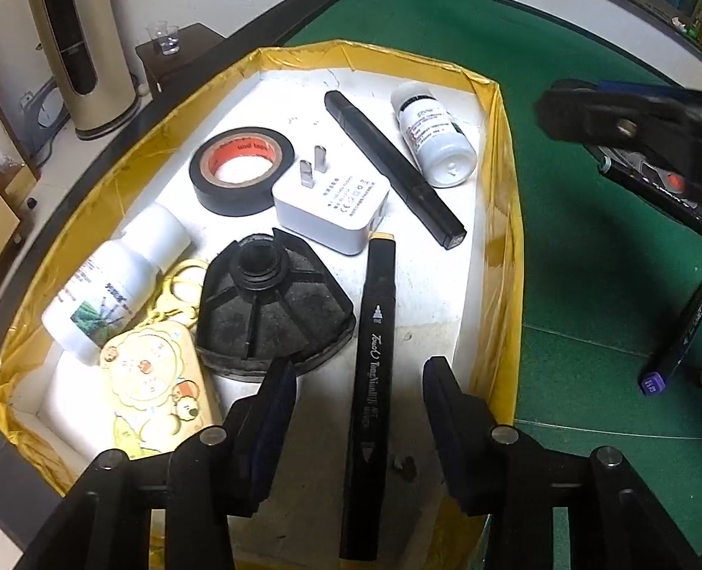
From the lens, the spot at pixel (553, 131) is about 10.1 centimeters away.
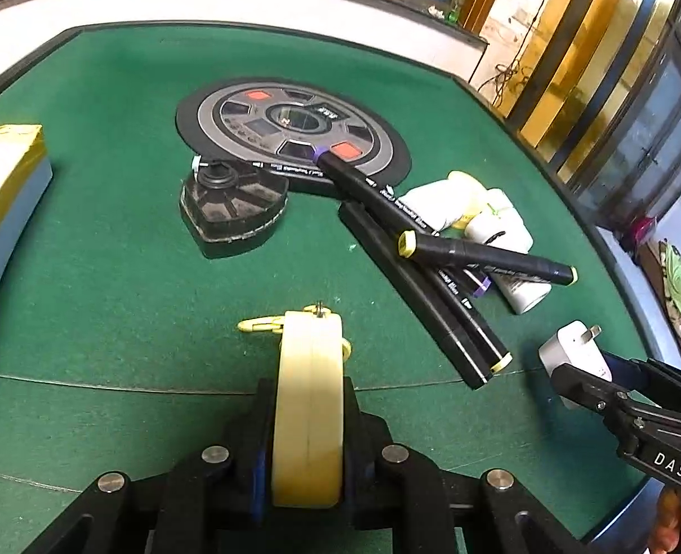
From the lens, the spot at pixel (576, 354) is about 17.0 centimeters away.
